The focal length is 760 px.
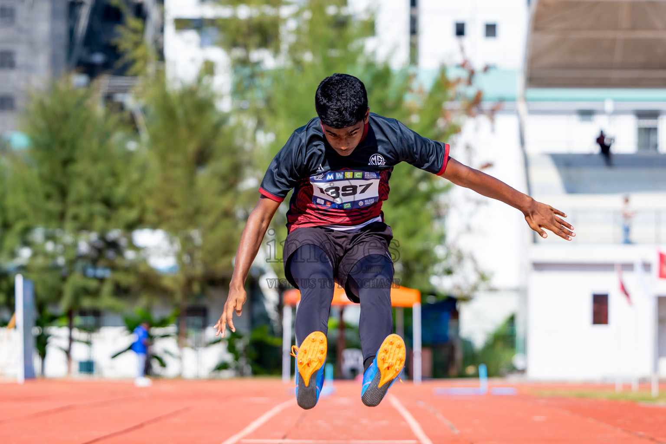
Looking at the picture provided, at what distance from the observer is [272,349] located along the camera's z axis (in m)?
25.0

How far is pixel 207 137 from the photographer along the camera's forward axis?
24453 mm

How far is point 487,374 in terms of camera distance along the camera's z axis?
1019 inches

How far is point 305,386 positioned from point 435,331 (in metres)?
21.4

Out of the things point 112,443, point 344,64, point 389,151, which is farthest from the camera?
point 344,64

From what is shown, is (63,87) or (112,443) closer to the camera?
(112,443)

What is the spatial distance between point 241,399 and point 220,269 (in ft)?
33.2

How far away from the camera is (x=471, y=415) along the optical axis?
10211mm

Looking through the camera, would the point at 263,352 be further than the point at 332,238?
Yes

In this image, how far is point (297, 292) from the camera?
1869cm

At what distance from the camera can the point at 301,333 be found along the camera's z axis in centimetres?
440

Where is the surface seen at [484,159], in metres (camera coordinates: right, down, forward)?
(7.18, -2.96, 35.88)

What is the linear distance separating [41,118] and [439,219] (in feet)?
45.0

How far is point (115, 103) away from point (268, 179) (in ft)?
113

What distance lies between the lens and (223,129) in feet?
81.6

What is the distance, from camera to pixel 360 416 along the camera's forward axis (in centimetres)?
998

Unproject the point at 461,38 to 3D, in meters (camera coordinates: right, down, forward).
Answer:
(6.48, -9.26, 38.28)

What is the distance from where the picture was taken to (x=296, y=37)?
27719mm

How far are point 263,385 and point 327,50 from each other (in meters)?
10.1

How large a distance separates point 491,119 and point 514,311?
360 inches

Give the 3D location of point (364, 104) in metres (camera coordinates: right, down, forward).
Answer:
(0.17, -0.65, 4.18)

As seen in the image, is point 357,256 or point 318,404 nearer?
point 357,256

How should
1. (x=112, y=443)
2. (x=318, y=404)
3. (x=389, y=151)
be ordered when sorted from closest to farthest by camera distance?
(x=389, y=151)
(x=112, y=443)
(x=318, y=404)
